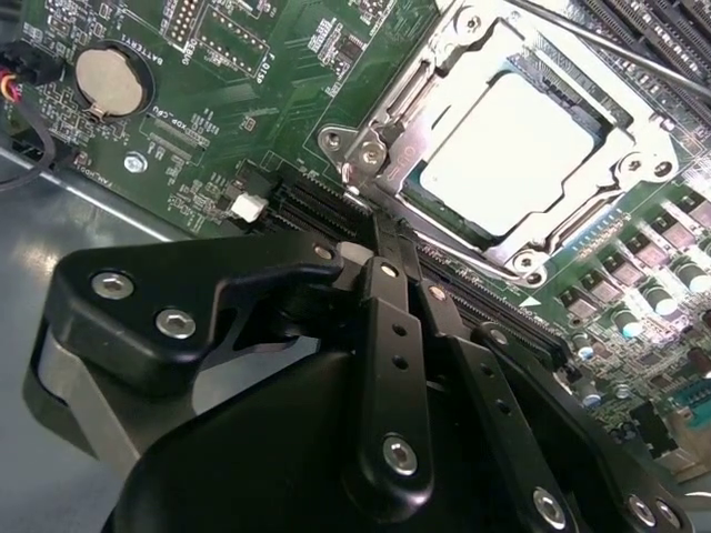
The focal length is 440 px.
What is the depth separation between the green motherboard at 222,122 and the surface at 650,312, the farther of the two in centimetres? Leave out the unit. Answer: 3.3
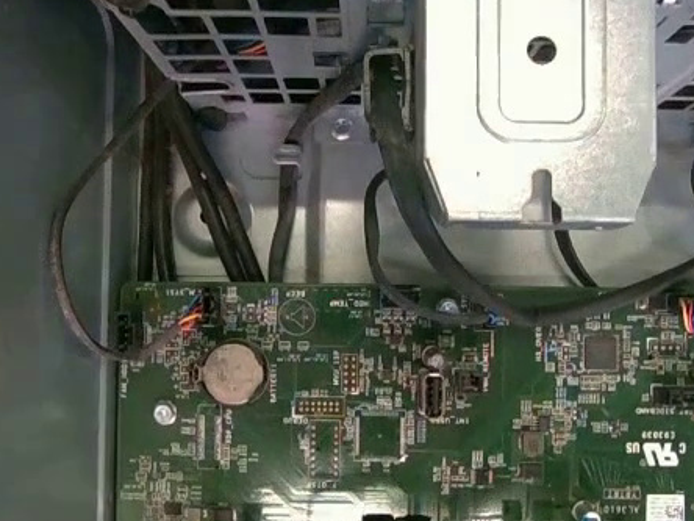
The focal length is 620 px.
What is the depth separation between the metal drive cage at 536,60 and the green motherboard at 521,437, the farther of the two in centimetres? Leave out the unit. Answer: 7.1
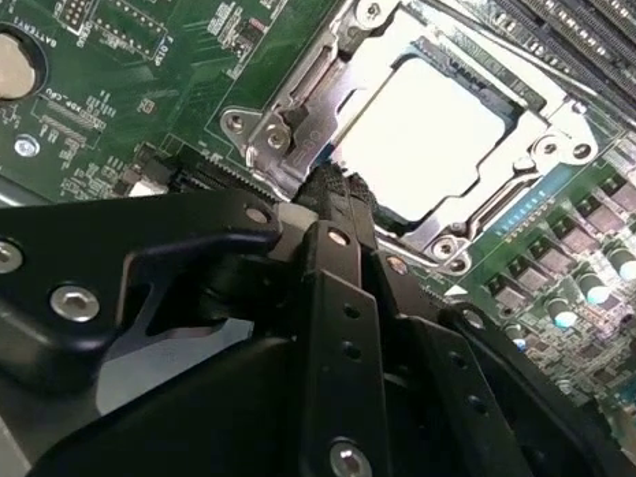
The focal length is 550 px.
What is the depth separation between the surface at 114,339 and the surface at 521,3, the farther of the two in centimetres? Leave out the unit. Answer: 7.7
